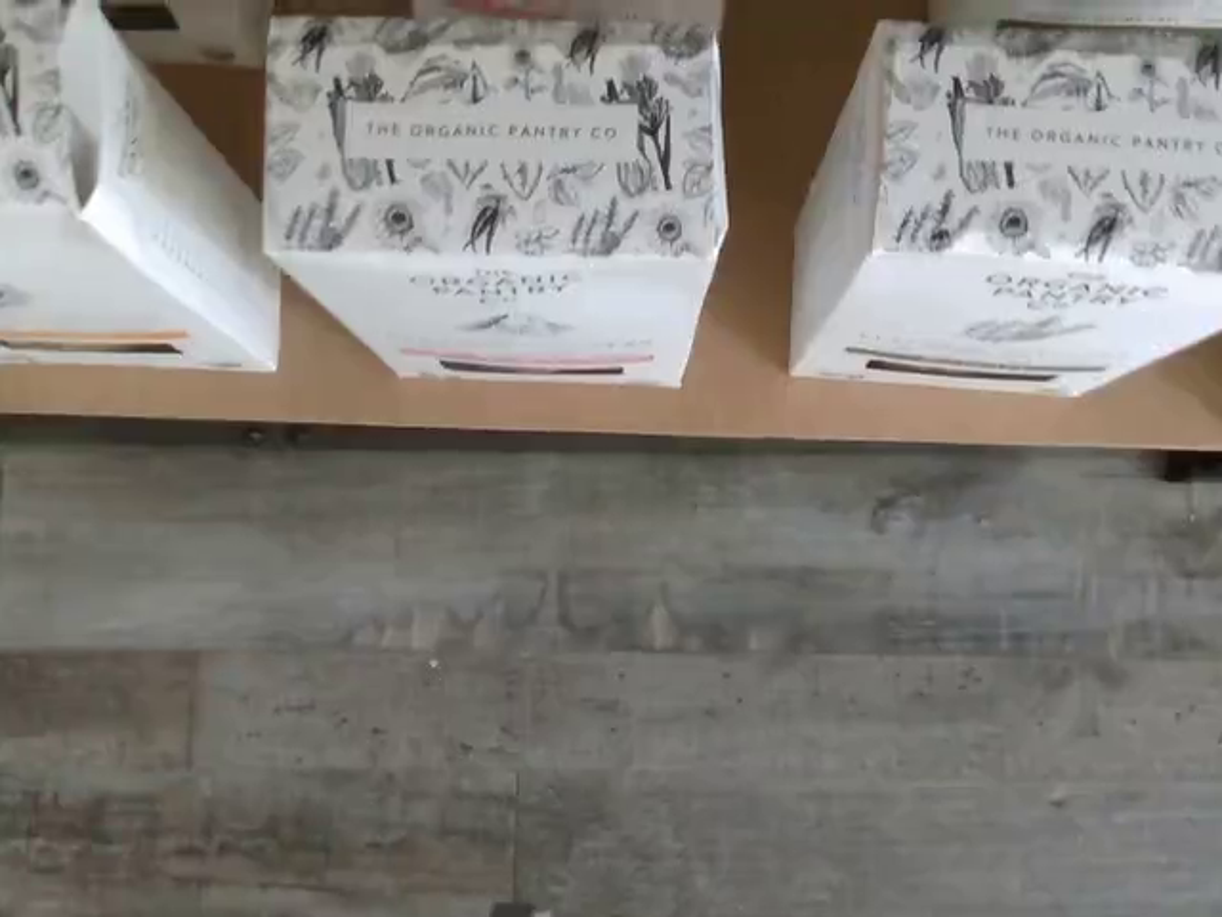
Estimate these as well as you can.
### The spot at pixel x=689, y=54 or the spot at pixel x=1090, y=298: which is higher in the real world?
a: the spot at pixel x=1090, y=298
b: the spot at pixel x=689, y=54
b

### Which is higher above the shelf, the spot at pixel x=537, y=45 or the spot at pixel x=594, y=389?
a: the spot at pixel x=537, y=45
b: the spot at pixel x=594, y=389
a

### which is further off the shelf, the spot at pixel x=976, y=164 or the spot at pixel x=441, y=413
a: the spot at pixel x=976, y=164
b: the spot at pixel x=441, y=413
a

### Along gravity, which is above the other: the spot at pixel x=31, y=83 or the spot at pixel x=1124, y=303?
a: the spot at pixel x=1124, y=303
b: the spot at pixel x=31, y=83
b

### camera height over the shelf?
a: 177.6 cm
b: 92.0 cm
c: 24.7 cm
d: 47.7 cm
d

